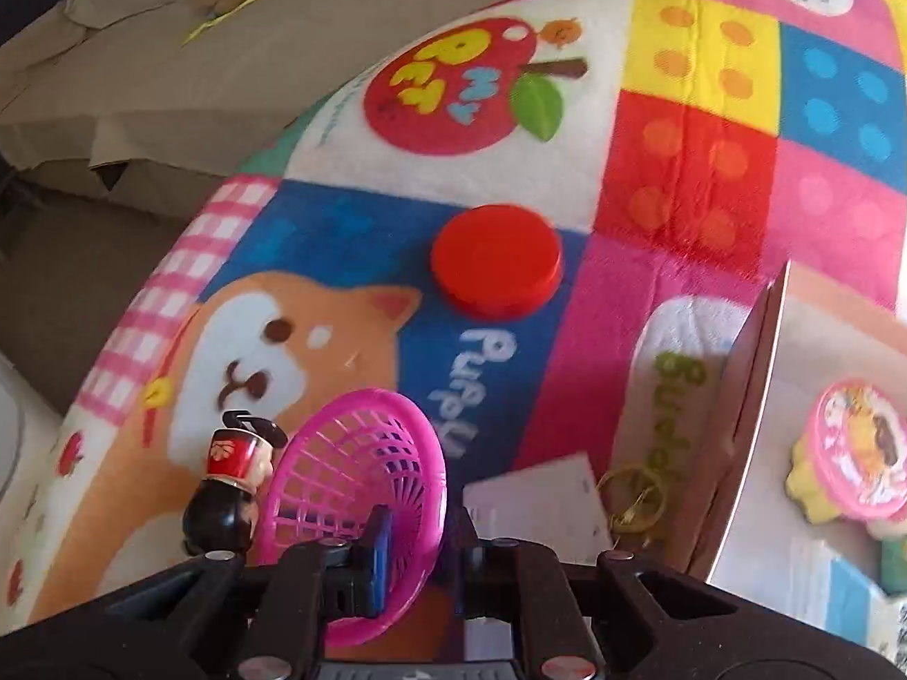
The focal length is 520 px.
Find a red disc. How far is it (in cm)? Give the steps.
Position in the image: (497, 268)
Endpoints: (430, 261), (562, 261)
Apparent size = 562 - 430 = 132 px
Actual size ≈ 6.5 cm
Depth = focal length · actual size / apparent size = 520 · 6.5 / 132 = 25.6 cm
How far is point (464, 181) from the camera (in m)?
0.279
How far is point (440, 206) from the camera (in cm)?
28.3
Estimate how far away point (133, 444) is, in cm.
24.6
